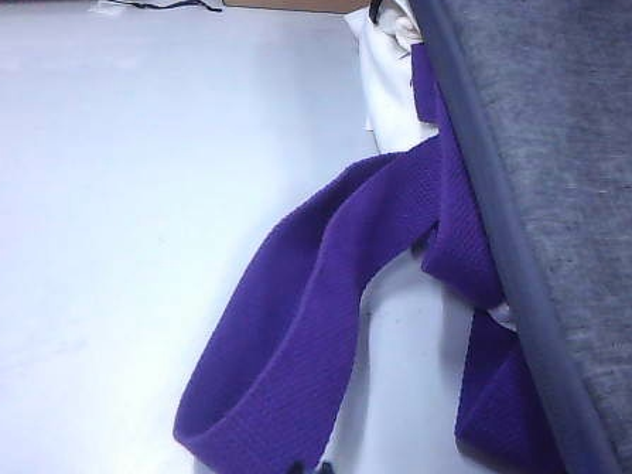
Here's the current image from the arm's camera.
Is the spot at (x=301, y=234) farther from the camera than the purple strap at (x=321, y=313)?
a) No b) Yes
b)
How far is the spot at (x=187, y=156) from the spot at (x=392, y=102)?
a) 4.4 inches b) 8.0 inches
a)
Find the real distance, not the image one, between the spot at (x=102, y=220) and the purple strap at (x=321, y=313).
a) 8.0 inches b) 17.7 inches c) 11.9 inches d) 5.4 inches
d)
Compute the depth of the spot at (x=413, y=135) in camera coordinates.
a) 11.6 inches b) 20.0 inches
a)
Say how far the spot at (x=413, y=135) is from the spot at (x=381, y=446).
a) 5.5 inches b) 9.1 inches c) 3.3 inches
a)
What's the range from the camera to the spot at (x=381, y=446)?
a) 9.0 inches b) 5.0 inches
a)
how far away is the spot at (x=392, y=102) from the camera in this shot
a) 12.6 inches b) 20.1 inches c) 32.2 inches d) 51.6 inches
a)
is the spot at (x=102, y=220) closer than 20 inches to the camera
a) Yes b) No
a)
